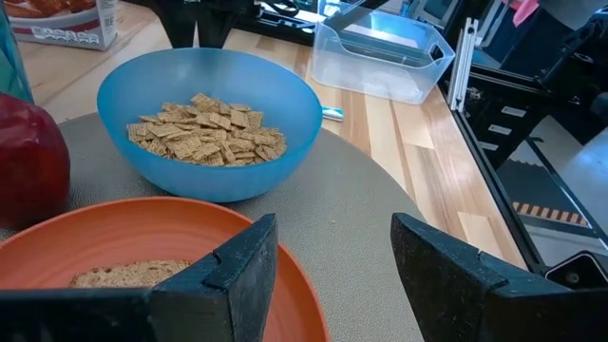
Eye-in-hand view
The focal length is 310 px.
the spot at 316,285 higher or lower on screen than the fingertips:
lower
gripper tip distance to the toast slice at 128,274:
14.8 cm
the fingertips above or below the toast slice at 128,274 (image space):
above
